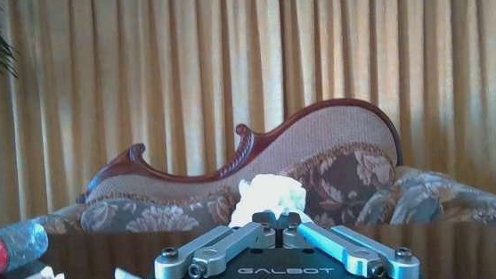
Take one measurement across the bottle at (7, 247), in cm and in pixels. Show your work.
Physical size ≈ 5.9 cm
Edge pixels: (1, 229), (14, 267)
Size in the image = sqrt((14 - 1)^2 + (267 - 229)^2) = 40 px
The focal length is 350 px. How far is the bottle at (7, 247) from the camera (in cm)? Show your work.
Depth = focal length * physical size / size in the image = 350 * 5.9 / 40 = 51.6 cm
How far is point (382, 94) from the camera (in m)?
2.338
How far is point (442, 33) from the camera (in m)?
2.290
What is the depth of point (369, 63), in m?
2.333
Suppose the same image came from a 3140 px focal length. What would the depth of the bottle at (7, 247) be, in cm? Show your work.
Depth = focal length * physical size / size in the image = 3140 * 5.9 / 40 = 463.1 cm
